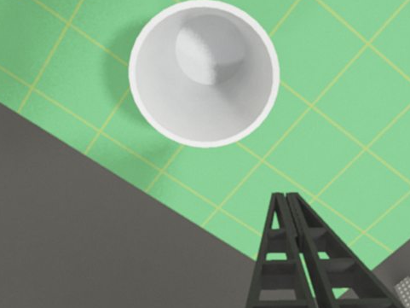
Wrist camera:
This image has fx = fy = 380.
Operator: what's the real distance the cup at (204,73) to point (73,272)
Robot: roughly 4.4 ft
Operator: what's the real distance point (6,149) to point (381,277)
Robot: roughly 4.4 ft
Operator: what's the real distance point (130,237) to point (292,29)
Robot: roughly 3.9 ft
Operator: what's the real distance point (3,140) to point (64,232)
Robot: roughly 1.2 ft
